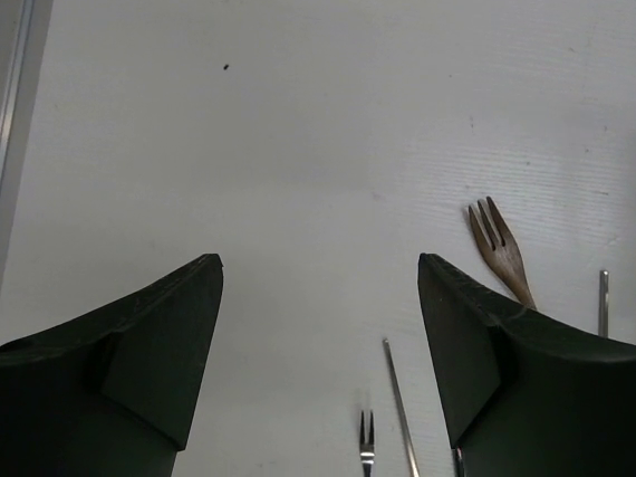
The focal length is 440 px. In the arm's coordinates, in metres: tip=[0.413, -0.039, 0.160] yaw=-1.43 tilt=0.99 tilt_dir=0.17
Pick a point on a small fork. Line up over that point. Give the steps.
Small fork: pixel (366, 446)
Where the gripper would land: (333, 261)
Offset right in the picture ~ 0.021 m
Offset up in the picture ~ -0.121 m
Picture right, in the arm's axes = (cos(yaw), sin(yaw)) = (cos(-1.43), sin(-1.43)) = (0.140, -0.990)
Picture up, in the arm's axes = (-sin(yaw), cos(yaw)) = (0.990, 0.140)
Move = offset right * picture right + offset up * picture up = 0.021 * (0.140, -0.990) + (-0.121) * (0.990, 0.140) = (-0.117, -0.038) m
Target = tip + move = (0.413, -0.039) + (-0.117, -0.038) = (0.296, -0.077) m
Distance to move = sqrt((-0.117)**2 + (-0.038)**2) = 0.123 m
Lined up before the move (within 0.02 m)? 0.123 >= 0.02, so no
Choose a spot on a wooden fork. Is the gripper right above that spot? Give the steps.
Wooden fork: pixel (500, 253)
Where the gripper would land: (333, 261)
Offset right in the picture ~ 0.111 m
Offset up in the picture ~ 0.005 m
Picture right, in the arm's axes = (cos(yaw), sin(yaw)) = (cos(-1.43), sin(-1.43)) = (0.140, -0.990)
Picture up, in the arm's axes = (-sin(yaw), cos(yaw)) = (0.990, 0.140)
Move = offset right * picture right + offset up * picture up = 0.111 * (0.140, -0.990) + 0.005 * (0.990, 0.140) = (0.020, -0.109) m
Target = tip + move = (0.413, -0.039) + (0.020, -0.109) = (0.433, -0.148) m
Distance to move = sqrt(0.020**2 + (-0.109)**2) = 0.111 m
Lined up (within 0.02 m)? 0.111 >= 0.02, so no
